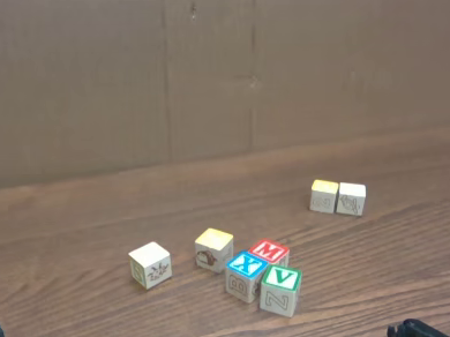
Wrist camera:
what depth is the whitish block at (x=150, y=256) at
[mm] 362 millimetres from the camera.
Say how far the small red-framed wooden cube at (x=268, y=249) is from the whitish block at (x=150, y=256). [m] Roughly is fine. Best guess: 0.11 metres.
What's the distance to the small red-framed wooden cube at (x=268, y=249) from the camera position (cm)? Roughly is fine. Its depth is about 36 centimetres.
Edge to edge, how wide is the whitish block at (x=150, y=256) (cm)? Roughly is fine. Somewhere near 4 centimetres.
